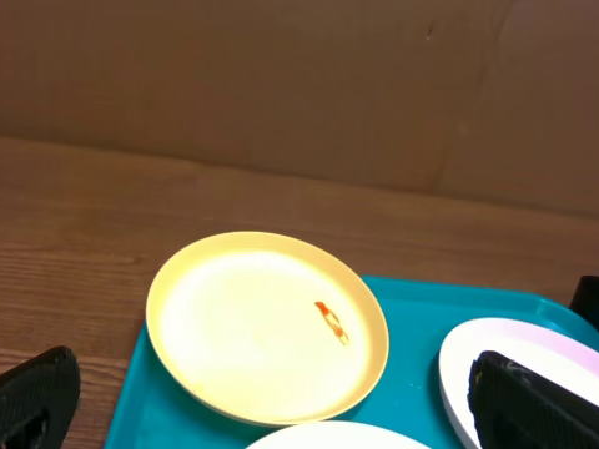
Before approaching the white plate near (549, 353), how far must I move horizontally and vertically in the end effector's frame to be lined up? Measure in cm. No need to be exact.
Shift 24cm right and 18cm down.

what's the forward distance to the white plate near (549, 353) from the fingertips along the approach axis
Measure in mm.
About 196mm along the axis.

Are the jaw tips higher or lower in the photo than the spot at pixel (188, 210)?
The jaw tips are lower in the photo.

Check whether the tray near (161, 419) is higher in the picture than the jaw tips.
No.

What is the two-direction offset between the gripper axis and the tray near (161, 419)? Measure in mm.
It's 70mm left and 145mm down in the gripper's frame.

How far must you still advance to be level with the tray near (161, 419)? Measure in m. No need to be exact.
Approx. 0.10m.

